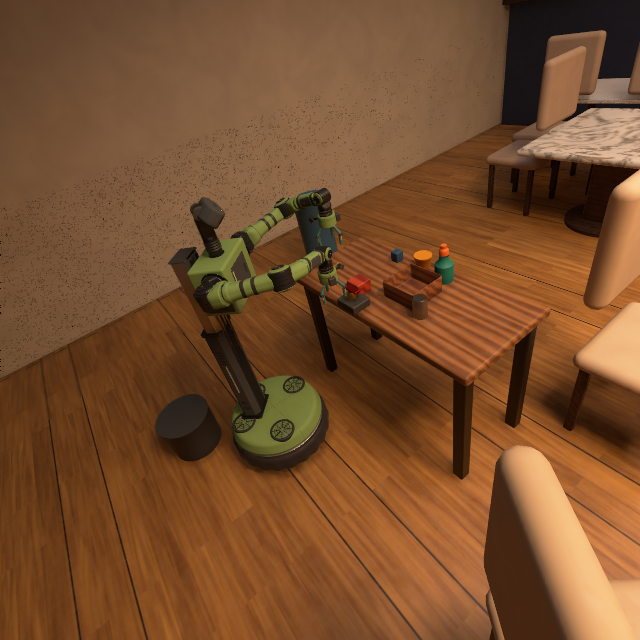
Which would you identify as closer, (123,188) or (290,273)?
(290,273)

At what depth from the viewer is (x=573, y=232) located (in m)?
3.392

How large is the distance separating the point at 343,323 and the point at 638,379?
1894 millimetres

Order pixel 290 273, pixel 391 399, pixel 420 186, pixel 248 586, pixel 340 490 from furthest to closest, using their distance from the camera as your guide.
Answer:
1. pixel 420 186
2. pixel 391 399
3. pixel 340 490
4. pixel 248 586
5. pixel 290 273

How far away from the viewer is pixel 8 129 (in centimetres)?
286.4

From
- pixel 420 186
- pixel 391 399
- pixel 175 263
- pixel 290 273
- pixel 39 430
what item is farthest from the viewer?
pixel 420 186

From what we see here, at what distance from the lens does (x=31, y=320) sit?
345.2cm

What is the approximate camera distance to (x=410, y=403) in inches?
92.58

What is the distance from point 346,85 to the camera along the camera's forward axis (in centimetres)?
432.3

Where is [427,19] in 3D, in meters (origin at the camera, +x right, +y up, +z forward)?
(1.282, 3.584, 4.591)

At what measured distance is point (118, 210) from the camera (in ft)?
11.491

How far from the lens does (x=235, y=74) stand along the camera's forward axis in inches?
142.24

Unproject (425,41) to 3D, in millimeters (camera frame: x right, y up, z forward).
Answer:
(1288, 3401, 4701)

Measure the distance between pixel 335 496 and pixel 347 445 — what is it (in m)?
0.302

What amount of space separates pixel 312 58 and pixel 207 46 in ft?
3.686

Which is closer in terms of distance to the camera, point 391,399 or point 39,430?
point 391,399

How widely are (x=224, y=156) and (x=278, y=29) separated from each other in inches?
50.32

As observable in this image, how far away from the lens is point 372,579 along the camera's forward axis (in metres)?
1.679

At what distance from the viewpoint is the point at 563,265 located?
10.066ft

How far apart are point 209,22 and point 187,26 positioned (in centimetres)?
20.5

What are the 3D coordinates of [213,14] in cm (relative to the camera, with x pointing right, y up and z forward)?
(-91.9, 263.5, 332.1)

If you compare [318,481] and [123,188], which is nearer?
[318,481]

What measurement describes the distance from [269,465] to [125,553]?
850 millimetres
